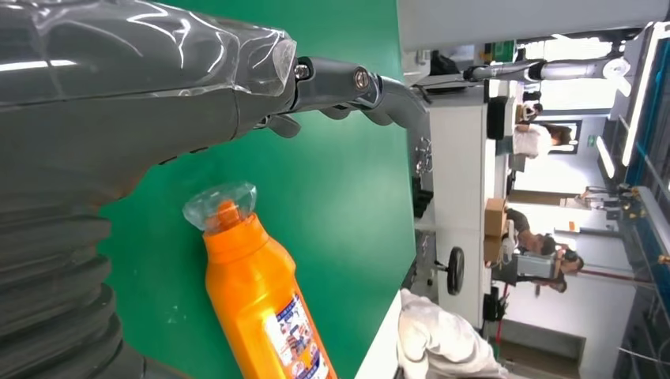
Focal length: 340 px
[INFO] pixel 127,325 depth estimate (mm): 234
